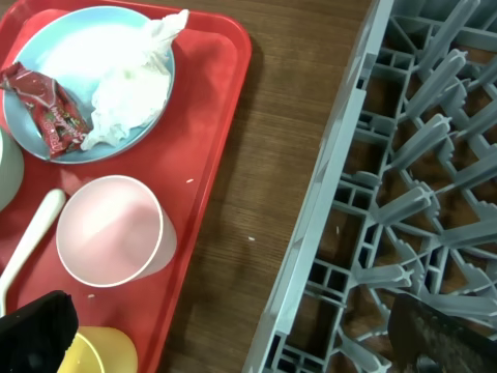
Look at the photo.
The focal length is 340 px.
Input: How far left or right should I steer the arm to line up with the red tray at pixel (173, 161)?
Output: 2.2 inches left.
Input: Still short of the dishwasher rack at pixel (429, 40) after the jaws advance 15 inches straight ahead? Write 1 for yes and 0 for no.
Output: 0
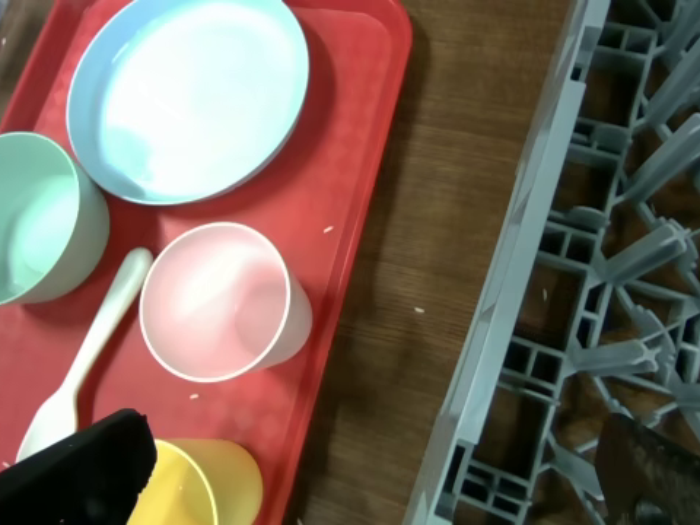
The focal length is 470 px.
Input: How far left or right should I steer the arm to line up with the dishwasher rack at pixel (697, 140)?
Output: 5.6 inches right.
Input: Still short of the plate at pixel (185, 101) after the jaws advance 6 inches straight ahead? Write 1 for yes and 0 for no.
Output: 1
